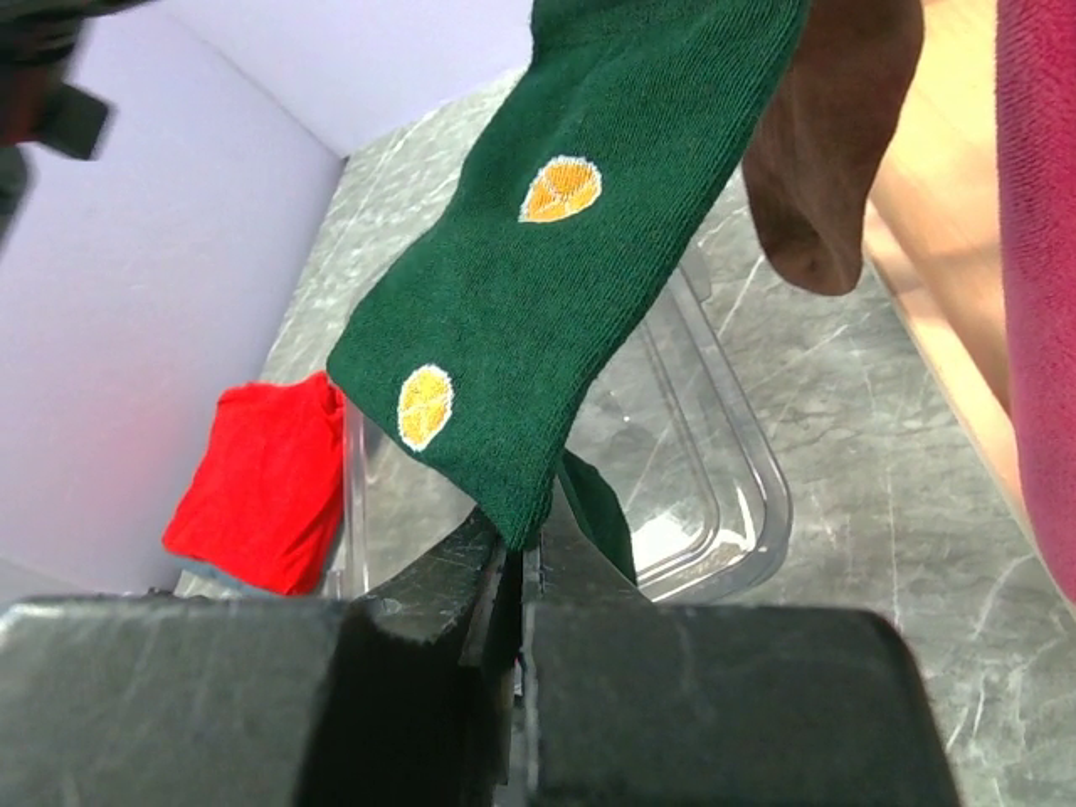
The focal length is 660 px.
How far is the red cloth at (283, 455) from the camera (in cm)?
67.2
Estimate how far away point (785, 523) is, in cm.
31.8
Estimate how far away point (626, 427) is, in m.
0.501
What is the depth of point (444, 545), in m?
0.096
